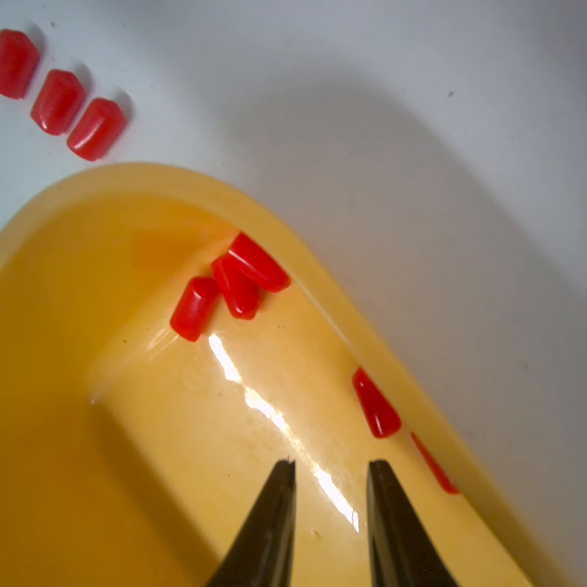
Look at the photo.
Q1. What translation, sideways and vertical only, points the jaws at the yellow tray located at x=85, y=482? Round it.
A1. 10 cm to the left; 4 cm down

Q2. In gripper-forward terms, how far away is the yellow tray from the tips? Round it.
A2. Approx. 2 cm

